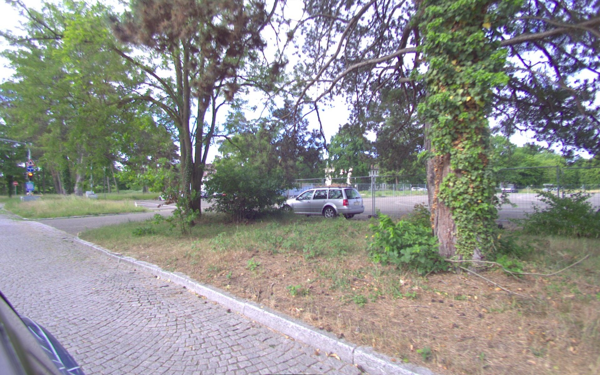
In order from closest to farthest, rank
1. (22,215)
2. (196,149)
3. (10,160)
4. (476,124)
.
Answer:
(476,124)
(196,149)
(22,215)
(10,160)

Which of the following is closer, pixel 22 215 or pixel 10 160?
pixel 22 215

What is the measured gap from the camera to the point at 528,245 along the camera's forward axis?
4.61 meters

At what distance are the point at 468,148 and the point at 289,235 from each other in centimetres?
534

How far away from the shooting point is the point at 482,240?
3877 millimetres

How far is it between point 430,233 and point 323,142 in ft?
26.7

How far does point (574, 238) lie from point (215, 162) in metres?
10.7

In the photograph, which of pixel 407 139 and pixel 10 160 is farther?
pixel 10 160

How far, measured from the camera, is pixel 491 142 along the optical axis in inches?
156

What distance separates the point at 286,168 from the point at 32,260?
7414mm

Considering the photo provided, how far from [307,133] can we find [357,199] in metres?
4.19

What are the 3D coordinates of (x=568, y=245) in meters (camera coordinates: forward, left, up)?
(6.45, -5.65, -1.19)

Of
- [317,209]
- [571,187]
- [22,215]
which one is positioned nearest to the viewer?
[571,187]

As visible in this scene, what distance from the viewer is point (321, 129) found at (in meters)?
11.4

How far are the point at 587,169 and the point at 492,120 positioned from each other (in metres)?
8.74

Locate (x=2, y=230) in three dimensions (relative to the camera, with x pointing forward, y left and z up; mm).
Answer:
(12979, 12173, -1784)

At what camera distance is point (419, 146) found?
1316 centimetres

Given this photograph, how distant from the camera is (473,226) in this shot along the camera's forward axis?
390 centimetres

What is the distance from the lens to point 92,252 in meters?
8.24

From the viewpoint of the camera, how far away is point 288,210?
1506 centimetres

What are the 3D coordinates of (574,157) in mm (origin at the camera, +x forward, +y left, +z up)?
(10962, -9809, 999)

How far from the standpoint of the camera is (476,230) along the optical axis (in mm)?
3897

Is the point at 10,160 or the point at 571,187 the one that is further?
the point at 10,160
